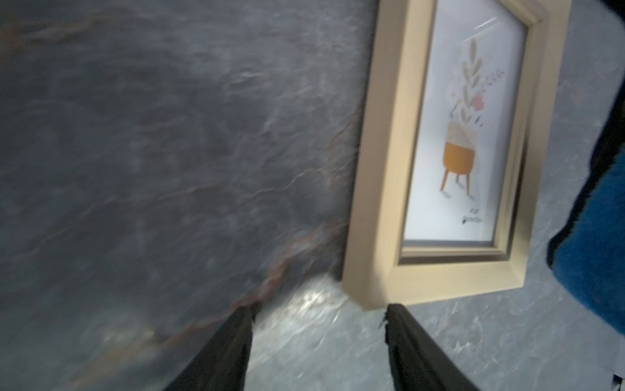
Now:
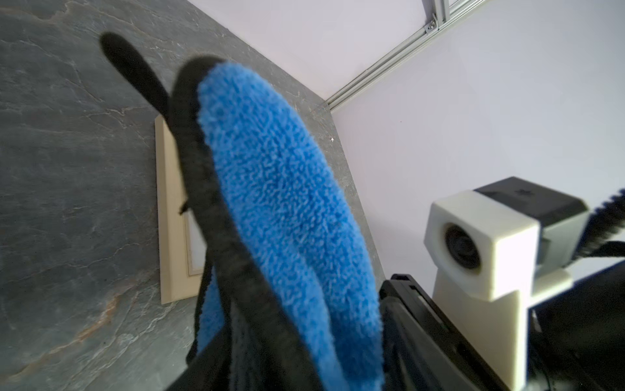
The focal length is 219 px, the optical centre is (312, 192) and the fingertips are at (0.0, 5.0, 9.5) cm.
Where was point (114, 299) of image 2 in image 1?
[282, 263]
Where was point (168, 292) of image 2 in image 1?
[363, 275]
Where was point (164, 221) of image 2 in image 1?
[378, 138]
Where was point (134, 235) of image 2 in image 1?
[322, 154]
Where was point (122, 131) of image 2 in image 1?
out of view
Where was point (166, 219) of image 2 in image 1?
[386, 135]
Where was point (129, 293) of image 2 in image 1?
[302, 257]
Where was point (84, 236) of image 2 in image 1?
[253, 137]
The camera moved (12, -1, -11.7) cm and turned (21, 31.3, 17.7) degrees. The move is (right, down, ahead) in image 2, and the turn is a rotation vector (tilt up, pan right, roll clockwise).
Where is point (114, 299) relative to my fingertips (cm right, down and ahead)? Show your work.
Match in image 1: (282, 263)
Lens distortion: small
Without the rotation = (282, 263) rotated by (-21, -31.3, -17.7) degrees = (162, 444)
Shift in y = 444 - 299 = 145 px
Pixels from centre = 444 - 192 = 252 px
Depth = (focal length · move down - pixels from centre · move ahead) / shift = (219 · (-1) - 252 · (-11.7)) / 145 = (-219 - (-2948.4)) / 145 = 2729.4 / 145 = 18.8 cm
Right of the camera ≈ -17.1 cm
Down from the camera ≈ 8.6 cm
From the fingertips = (right, down, depth) - fingertips = (-17.1, 8.6, 18.8) - (0.0, 5.0, 9.5) = (-17.1, 3.6, 9.3) cm
Would closing now pinch that exact spot? no
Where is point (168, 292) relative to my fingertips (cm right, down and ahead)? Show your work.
Match in image 1: (363, 275)
Lens distortion: small
Without the rotation = (363, 275) rotated by (-21, -31.3, -17.7) degrees = (282, 380)
Shift in x = 282 - 168 = 114 px
Pixels from centre = 282 - 312 = -30 px
Depth = (focal length · move right - pixels from centre · move ahead) / shift = (219 · 12 - (-30) · (-11.7)) / 114 = (2628 - 351) / 114 = 2277 / 114 = 20.0 cm
Right of the camera ≈ -13.2 cm
Down from the camera ≈ 8.5 cm
From the fingertips = (right, down, depth) - fingertips = (-13.2, 8.5, 20.0) - (0.0, 5.0, 9.5) = (-13.2, 3.5, 10.5) cm
Would closing now pinch that exact spot? no
